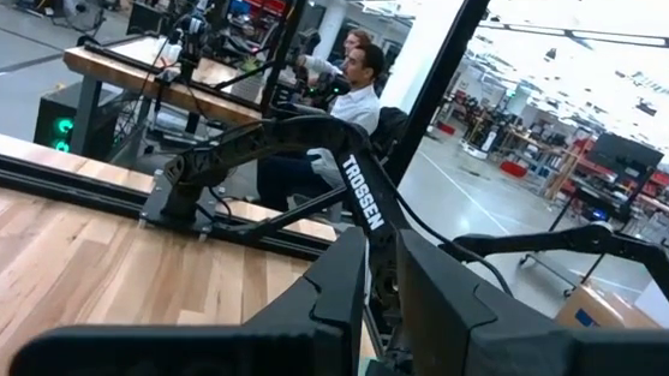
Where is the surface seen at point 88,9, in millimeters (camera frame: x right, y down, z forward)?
(-3166, -2306, 5038)

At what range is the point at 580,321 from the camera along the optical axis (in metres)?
2.727

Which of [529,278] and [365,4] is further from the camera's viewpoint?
[365,4]

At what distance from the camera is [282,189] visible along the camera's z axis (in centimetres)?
228.0

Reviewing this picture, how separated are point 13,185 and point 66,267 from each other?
0.220 meters

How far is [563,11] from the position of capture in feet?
14.281

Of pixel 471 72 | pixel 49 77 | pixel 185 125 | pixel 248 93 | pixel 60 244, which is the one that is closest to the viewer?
pixel 60 244

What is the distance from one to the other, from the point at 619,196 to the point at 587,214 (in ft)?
1.056

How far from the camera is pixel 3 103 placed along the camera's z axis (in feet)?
9.045

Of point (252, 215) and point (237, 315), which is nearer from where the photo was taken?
point (237, 315)

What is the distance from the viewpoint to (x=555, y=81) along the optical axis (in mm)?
4929

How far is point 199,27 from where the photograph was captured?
5.392 feet

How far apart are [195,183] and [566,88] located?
5.427 metres

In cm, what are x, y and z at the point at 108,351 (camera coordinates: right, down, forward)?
(-2.1, 1.5, 3.6)

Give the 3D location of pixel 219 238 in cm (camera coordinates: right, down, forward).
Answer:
(-22.3, 9.7, 76.5)

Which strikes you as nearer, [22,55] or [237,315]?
[237,315]

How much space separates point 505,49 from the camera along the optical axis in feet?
16.458

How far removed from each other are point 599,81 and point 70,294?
563.2 centimetres

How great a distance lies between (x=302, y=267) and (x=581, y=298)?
2819 mm

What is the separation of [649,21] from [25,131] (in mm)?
5704

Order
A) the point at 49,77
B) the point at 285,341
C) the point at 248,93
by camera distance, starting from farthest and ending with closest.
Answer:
the point at 49,77, the point at 248,93, the point at 285,341

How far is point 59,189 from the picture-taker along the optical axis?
2.258 ft

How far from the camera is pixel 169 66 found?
5.758 ft
